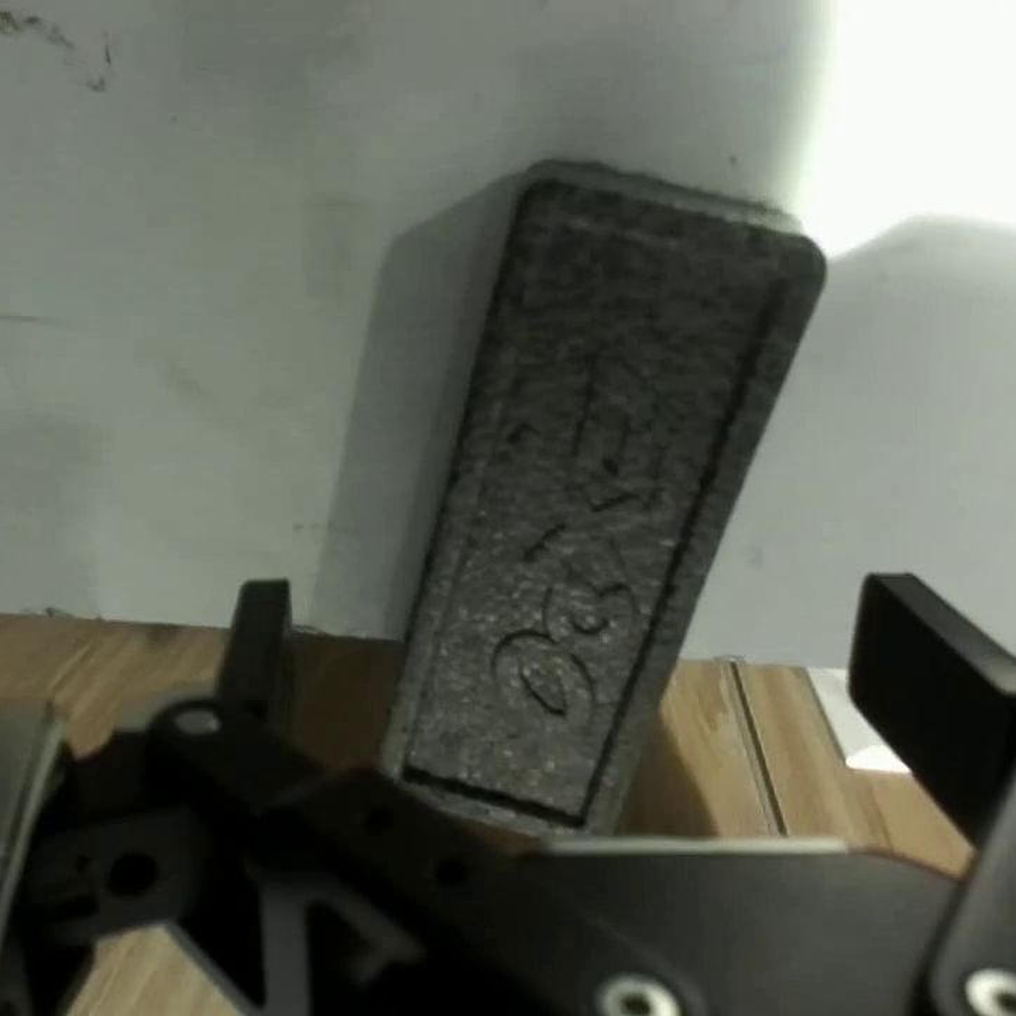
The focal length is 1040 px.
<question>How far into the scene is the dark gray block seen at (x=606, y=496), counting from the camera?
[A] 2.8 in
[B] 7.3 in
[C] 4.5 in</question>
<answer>[B] 7.3 in</answer>
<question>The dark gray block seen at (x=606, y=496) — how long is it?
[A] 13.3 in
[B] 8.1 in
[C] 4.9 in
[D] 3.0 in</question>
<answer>[C] 4.9 in</answer>
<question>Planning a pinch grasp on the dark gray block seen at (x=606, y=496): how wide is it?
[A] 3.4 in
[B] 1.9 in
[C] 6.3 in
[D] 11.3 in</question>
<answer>[B] 1.9 in</answer>
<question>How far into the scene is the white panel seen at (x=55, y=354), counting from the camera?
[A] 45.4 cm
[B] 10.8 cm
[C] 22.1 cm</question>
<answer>[C] 22.1 cm</answer>
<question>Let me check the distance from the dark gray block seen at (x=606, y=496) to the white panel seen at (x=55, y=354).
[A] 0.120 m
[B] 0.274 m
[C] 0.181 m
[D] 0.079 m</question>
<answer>[A] 0.120 m</answer>
